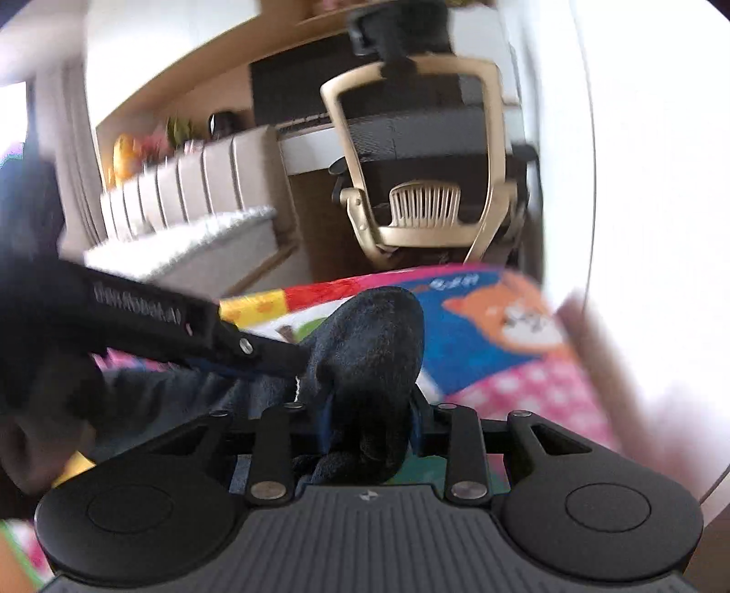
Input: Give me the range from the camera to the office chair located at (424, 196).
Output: 84.6 centimetres
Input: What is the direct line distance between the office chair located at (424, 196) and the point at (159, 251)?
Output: 84.6 centimetres
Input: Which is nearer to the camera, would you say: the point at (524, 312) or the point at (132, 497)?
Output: the point at (132, 497)
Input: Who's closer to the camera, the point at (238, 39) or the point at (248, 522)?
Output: the point at (248, 522)
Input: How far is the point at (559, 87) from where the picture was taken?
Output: 41.5 centimetres
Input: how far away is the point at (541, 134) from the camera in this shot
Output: 64.7 centimetres
